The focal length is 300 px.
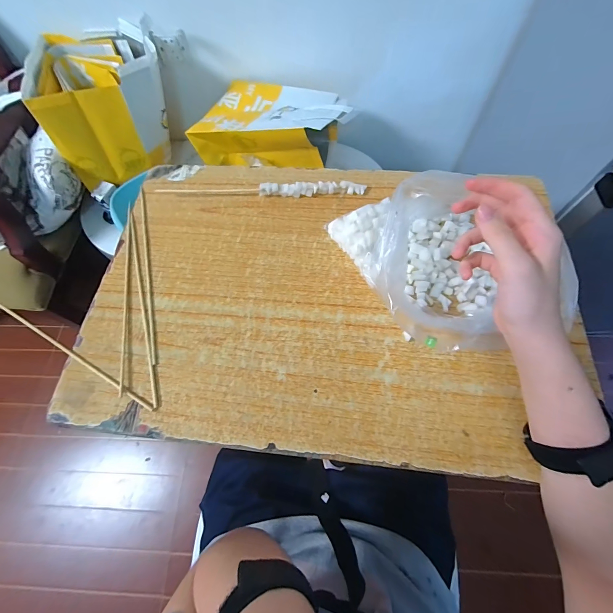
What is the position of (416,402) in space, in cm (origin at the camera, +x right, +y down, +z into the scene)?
(11.9, 10.4, 32.7)

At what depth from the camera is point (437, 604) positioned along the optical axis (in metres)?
0.387

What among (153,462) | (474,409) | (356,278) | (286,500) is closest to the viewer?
(474,409)

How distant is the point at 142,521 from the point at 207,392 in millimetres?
967

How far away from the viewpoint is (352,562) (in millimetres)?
367

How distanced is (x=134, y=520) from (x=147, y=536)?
0.065 m

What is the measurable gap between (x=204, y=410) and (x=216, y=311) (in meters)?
0.119

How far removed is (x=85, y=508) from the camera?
0.992m

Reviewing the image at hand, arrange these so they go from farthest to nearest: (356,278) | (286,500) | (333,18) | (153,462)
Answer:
(153,462), (333,18), (286,500), (356,278)

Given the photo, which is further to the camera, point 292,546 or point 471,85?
point 471,85

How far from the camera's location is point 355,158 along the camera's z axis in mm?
1030

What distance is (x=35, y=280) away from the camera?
0.871m

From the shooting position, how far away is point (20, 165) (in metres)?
0.865

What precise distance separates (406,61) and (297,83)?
32.5 cm

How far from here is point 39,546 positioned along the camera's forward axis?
3.066 feet

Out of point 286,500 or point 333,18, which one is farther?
point 333,18

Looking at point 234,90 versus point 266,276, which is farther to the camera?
point 234,90

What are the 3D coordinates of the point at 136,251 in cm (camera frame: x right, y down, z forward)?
(-24.2, -7.9, 43.0)

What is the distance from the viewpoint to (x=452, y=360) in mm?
340

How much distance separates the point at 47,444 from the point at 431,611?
1312mm

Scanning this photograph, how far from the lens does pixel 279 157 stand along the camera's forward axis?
792 mm

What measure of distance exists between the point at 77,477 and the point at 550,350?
137.6 centimetres

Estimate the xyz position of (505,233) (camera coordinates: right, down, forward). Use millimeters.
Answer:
(152, -56, 231)
